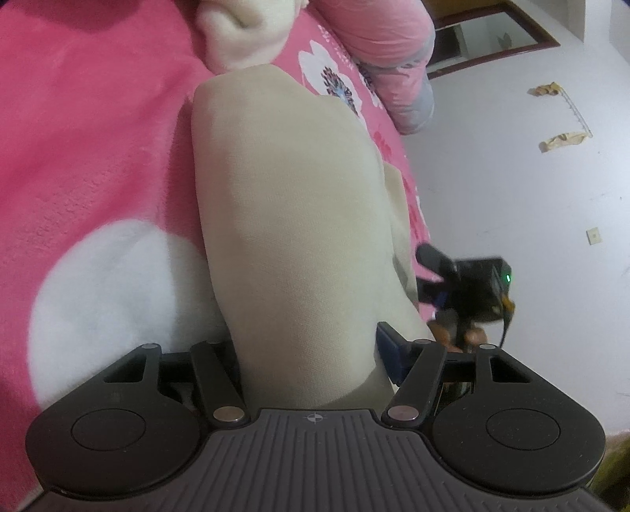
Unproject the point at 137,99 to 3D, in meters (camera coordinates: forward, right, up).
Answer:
(0.106, -0.085, 0.077)

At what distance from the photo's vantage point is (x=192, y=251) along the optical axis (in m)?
0.118

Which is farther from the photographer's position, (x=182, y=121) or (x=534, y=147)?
(x=534, y=147)

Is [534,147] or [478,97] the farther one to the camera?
[478,97]

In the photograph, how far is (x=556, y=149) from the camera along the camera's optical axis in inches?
48.60

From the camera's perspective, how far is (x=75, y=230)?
7.3cm

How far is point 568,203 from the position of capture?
1177 mm

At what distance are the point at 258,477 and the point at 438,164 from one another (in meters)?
1.855

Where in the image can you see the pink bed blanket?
(87, 130)

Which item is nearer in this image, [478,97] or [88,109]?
[88,109]

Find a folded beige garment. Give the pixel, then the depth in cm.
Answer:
[291,221], 10.4 cm

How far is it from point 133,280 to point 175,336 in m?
0.027

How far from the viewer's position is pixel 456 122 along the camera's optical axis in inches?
62.88

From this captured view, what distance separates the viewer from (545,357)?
1151mm

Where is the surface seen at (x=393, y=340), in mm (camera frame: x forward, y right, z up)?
(109, 28, -30)

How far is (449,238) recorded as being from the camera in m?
1.526

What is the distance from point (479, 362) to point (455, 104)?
206.7 centimetres

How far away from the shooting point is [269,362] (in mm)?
92

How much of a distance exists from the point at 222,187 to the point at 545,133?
1982 millimetres
